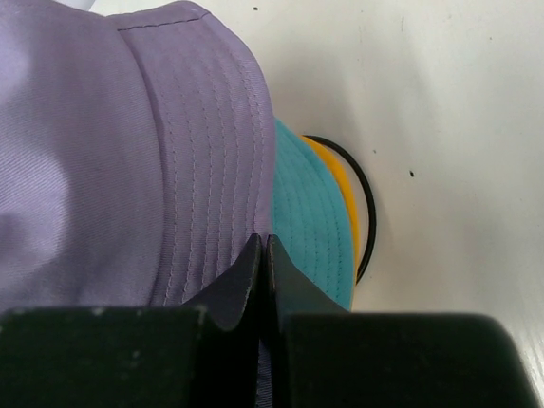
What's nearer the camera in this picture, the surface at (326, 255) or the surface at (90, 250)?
surface at (90, 250)
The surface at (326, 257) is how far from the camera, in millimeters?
184
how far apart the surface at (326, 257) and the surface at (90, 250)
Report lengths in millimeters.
108
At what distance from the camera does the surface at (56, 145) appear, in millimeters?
115
